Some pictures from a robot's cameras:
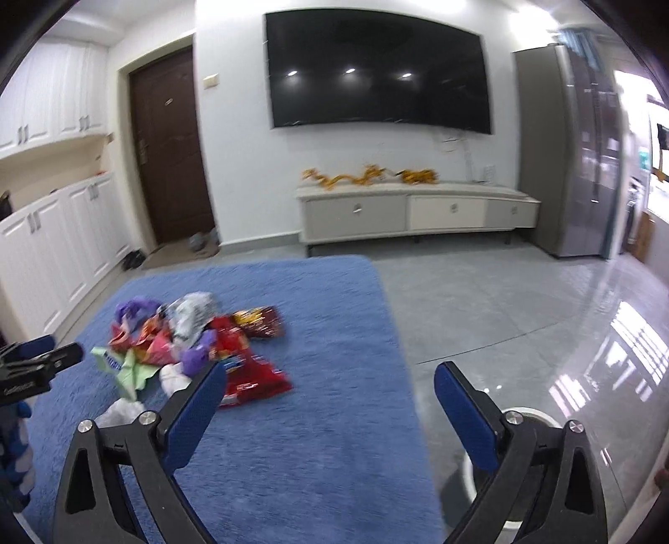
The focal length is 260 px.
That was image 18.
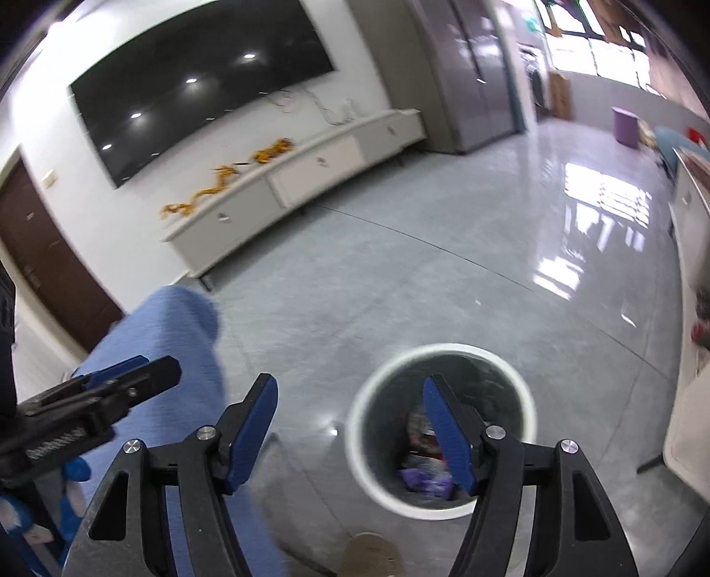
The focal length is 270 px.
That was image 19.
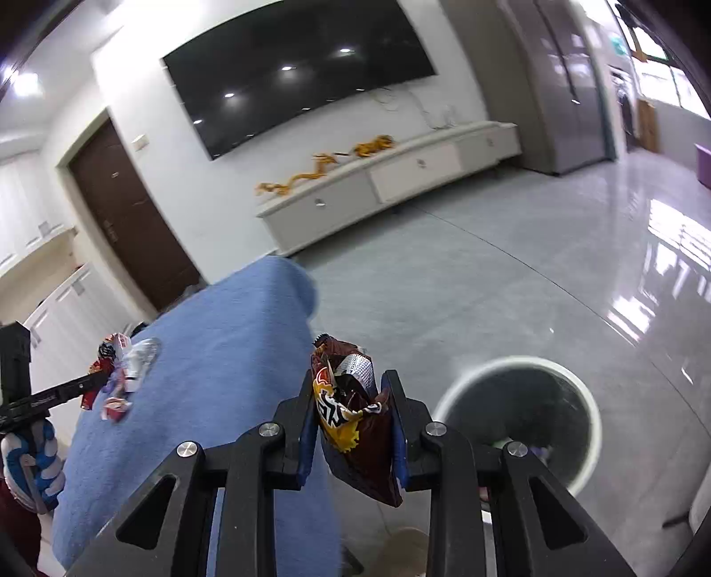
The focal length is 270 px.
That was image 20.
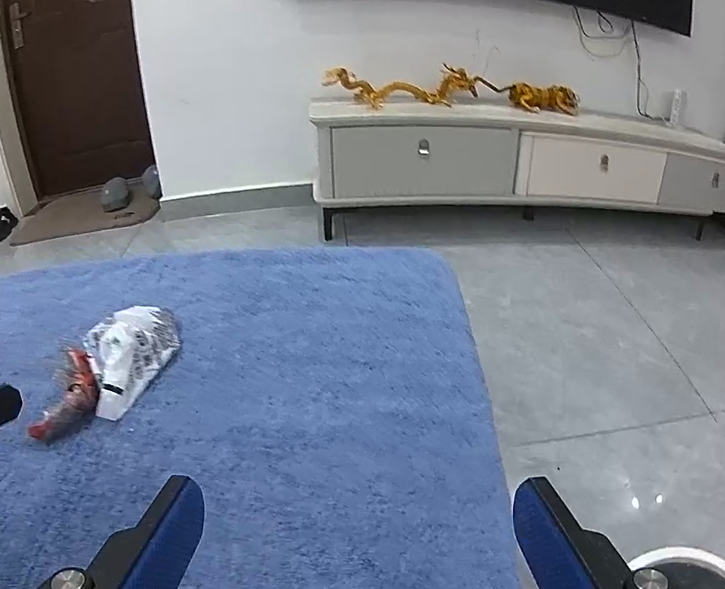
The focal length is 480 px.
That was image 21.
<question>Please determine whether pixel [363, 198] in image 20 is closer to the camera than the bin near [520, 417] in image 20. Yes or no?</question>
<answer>No.</answer>
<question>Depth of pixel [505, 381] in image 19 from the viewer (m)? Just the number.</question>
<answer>0.33</answer>
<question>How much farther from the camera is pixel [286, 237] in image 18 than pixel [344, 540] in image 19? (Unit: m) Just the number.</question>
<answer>1.35</answer>
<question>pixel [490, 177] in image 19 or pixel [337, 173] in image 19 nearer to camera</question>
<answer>pixel [490, 177] in image 19</answer>
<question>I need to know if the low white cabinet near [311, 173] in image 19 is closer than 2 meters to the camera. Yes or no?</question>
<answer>Yes.</answer>
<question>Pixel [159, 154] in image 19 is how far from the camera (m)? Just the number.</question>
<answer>1.07</answer>
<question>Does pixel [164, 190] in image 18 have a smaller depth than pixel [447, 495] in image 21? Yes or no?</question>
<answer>No.</answer>
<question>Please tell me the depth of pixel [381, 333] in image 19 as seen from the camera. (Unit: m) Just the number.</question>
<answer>0.81</answer>
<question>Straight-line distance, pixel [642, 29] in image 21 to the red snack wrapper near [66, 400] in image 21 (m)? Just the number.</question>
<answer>2.11</answer>
